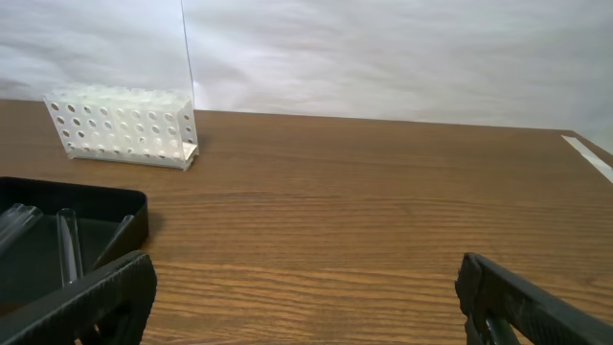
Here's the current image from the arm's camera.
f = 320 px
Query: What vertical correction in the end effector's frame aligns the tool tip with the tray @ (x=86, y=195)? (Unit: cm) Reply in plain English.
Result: Shift 10.2 cm down.
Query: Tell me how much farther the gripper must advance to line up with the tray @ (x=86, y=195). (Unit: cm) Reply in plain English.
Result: That'd be 20.5 cm.
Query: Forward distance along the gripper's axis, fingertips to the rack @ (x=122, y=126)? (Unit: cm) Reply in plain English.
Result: 33.6 cm in the pointing direction.
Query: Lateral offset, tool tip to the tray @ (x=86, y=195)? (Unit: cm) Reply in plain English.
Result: About 23.7 cm to the left.
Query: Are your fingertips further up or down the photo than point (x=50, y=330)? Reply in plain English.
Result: The fingertips are further up in the photo.
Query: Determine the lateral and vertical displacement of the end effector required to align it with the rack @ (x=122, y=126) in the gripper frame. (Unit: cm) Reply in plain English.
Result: It's 26.1 cm to the left and 7.3 cm down in the gripper's frame.
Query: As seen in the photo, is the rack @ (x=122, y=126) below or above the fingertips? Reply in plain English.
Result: In the photo, the rack @ (x=122, y=126) is above the fingertips.
